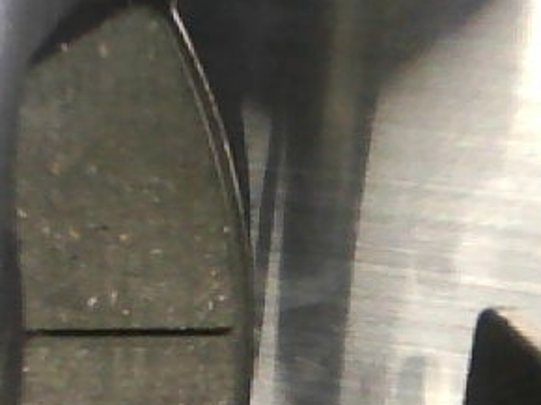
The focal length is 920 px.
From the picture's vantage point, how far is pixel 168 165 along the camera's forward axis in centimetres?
13.5

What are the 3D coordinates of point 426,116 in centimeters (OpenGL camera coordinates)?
(2.4, 1.4, -14.7)

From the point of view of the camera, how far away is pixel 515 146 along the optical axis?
0.15 metres

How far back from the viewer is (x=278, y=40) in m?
0.14

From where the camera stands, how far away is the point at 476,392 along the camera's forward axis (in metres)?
0.12

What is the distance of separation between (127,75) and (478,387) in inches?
2.54

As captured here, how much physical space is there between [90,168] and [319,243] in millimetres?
38

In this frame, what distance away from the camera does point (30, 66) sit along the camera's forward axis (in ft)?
0.47

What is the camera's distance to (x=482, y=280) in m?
0.15

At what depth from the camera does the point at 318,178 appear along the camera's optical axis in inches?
5.79

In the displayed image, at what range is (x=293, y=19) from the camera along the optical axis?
0.14 m

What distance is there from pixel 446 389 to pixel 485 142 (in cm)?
3.9

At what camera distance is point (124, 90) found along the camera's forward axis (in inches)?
5.33

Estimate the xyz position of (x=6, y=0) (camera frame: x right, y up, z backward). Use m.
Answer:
(-0.043, 0.033, -0.144)

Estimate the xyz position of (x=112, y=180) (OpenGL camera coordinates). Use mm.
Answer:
(-23, 3, -136)

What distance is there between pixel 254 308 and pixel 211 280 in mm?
15

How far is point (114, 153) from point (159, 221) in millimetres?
12
